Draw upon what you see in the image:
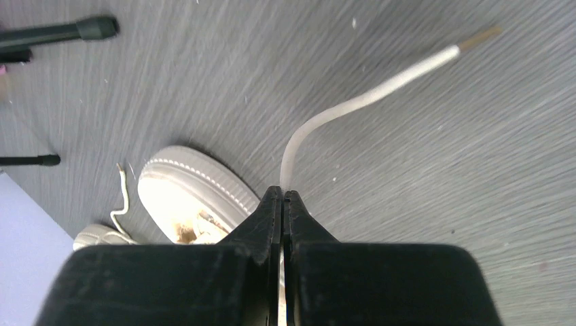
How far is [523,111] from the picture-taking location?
13.9 cm

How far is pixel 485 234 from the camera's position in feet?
0.585

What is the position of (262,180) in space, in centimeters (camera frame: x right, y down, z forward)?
(-2.3, 1.4, 24.9)

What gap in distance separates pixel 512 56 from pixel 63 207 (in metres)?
0.689

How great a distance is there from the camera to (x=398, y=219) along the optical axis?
0.203 meters

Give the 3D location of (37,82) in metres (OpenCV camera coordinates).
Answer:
(-0.309, -0.100, 0.355)

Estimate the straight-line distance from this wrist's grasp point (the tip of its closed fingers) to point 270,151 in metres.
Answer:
0.085

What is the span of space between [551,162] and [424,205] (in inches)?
2.67

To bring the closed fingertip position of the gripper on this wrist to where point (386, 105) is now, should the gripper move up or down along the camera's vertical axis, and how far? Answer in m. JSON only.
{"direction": "up", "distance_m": 0.050}

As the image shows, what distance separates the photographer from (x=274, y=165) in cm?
23.4

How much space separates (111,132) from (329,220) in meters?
0.265

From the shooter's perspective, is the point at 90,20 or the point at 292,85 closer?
the point at 292,85

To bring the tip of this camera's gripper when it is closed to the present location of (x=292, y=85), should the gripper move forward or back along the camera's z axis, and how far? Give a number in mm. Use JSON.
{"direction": "forward", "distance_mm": 42}

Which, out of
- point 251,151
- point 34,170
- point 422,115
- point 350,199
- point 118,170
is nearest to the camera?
point 422,115

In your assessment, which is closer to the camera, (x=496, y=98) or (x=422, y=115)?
(x=496, y=98)

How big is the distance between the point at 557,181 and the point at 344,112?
114 millimetres

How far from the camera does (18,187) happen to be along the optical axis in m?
0.670

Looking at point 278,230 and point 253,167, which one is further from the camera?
point 253,167

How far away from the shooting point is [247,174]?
25.5 centimetres

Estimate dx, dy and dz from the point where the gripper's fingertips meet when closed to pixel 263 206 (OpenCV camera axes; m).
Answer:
(-0.007, 0.000, -0.033)

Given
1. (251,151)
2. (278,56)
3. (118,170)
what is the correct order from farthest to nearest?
1. (118,170)
2. (251,151)
3. (278,56)

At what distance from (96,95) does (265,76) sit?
0.219 m

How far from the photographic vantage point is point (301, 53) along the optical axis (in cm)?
17.7

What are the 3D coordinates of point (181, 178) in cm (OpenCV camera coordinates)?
(-8.8, 1.2, 23.9)

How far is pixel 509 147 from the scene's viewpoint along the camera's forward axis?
14.9cm

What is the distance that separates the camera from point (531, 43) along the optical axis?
125mm

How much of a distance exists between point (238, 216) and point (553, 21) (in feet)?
0.714
